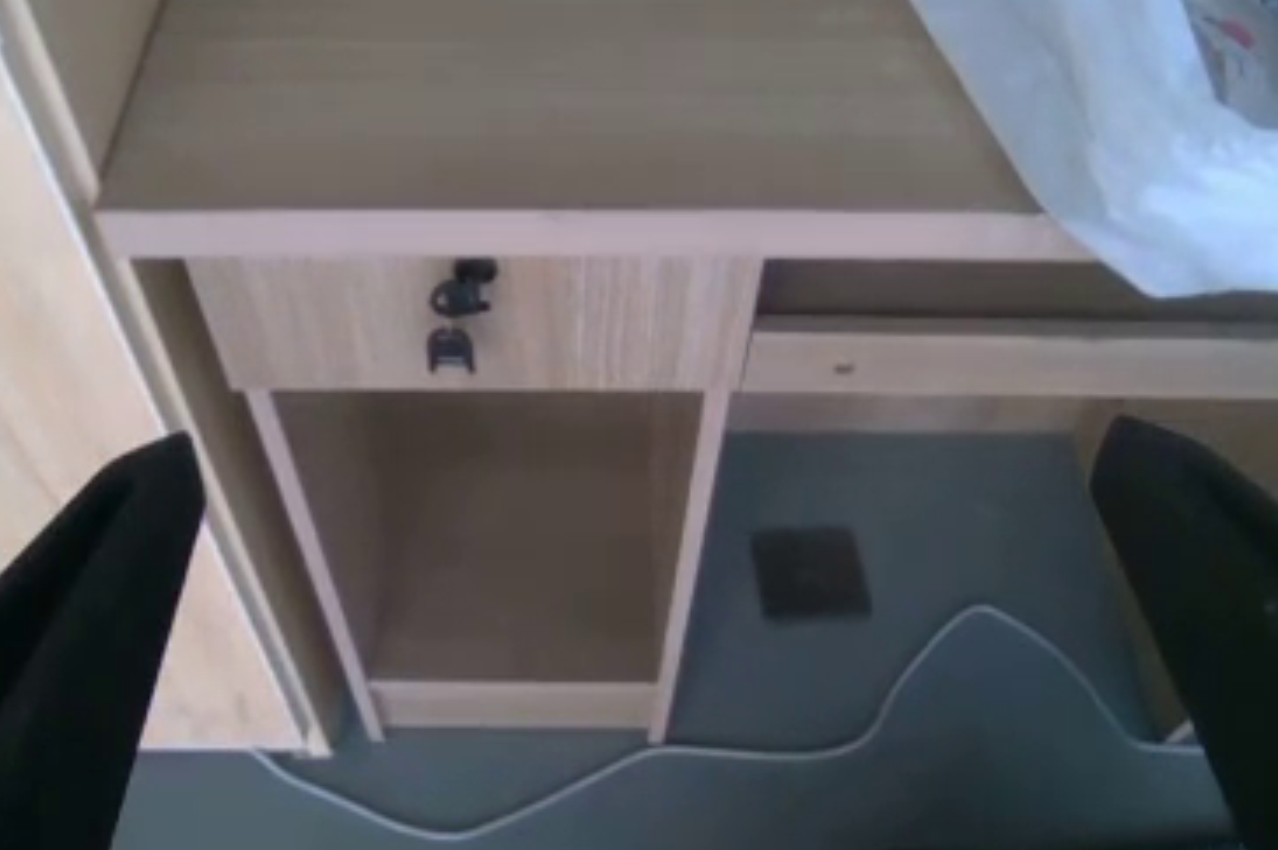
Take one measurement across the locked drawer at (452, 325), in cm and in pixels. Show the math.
True size: about 29.5 cm
Edge pixels: (211, 325), (747, 325)
Size in pixels = 747 - 211 = 536 px
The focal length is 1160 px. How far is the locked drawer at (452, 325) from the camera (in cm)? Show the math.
Depth = focal length * true size / size in pixels = 1160 * 29.5 / 536 = 63.8 cm
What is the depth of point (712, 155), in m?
0.575
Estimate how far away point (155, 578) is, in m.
0.120
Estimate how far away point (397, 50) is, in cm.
62.5
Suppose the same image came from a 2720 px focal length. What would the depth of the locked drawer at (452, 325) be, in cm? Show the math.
Depth = focal length * true size / size in pixels = 2720 * 29.5 / 536 = 149.7 cm
